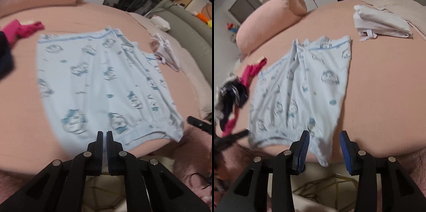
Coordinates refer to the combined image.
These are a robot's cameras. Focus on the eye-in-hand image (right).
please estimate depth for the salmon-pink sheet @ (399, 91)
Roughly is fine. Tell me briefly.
Maybe 164mm.
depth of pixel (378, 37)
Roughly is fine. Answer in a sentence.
It's about 242mm away.
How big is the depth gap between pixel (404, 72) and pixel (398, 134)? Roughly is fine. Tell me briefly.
Around 34mm deeper.
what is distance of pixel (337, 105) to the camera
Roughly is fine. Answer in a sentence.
That's 188mm.
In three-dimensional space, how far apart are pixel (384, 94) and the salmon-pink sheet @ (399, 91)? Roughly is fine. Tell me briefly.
Close to 38mm.
